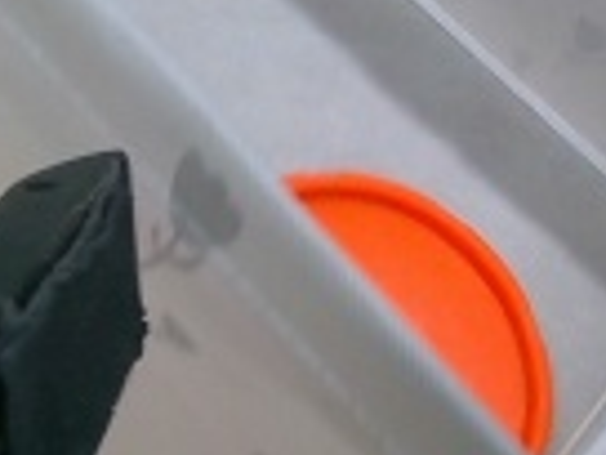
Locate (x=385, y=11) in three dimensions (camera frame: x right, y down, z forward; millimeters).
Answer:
(41, -107, 472)

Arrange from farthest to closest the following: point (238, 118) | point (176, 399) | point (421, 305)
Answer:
point (238, 118) > point (421, 305) > point (176, 399)

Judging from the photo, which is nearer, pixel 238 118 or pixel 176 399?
pixel 176 399

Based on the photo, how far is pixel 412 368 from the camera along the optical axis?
161 mm

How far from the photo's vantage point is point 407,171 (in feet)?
1.385

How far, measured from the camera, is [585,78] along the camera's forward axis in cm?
44.0

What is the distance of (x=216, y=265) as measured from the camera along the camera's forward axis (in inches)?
7.28

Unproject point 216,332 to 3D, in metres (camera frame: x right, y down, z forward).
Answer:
(-0.017, 0.020, 0.198)

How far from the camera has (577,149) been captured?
0.453m

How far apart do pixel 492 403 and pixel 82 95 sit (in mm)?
199

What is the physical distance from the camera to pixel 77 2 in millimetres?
185

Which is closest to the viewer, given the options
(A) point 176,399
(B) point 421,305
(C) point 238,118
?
(A) point 176,399

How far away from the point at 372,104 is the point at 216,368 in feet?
0.825

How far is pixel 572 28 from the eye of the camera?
0.433 metres

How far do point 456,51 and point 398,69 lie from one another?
1.41 inches

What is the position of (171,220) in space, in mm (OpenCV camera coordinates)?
(-25, -2, 189)

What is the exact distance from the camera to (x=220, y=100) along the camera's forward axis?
1.374 feet

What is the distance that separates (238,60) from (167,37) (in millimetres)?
33

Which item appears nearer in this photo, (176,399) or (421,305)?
(176,399)

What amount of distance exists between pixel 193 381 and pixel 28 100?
7.0 centimetres

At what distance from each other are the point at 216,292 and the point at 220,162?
0.028 m

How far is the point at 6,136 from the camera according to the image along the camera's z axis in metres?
0.227

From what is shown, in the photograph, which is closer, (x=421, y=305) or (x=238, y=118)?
(x=421, y=305)
